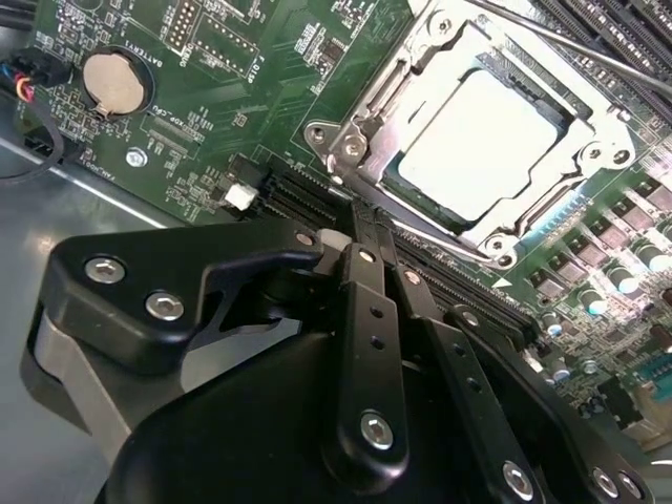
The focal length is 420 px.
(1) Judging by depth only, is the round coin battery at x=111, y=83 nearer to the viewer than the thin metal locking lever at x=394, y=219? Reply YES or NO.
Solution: YES
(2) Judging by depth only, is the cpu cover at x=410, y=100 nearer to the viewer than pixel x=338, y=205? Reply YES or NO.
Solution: YES
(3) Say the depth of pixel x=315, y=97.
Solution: 5.6 inches
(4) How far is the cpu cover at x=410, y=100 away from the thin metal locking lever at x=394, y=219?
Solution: 1.9 inches
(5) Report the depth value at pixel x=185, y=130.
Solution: 5.9 inches
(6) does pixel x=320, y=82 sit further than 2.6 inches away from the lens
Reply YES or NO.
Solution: YES
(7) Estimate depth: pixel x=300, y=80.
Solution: 5.5 inches
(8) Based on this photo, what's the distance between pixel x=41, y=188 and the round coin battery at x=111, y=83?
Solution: 1.8 inches
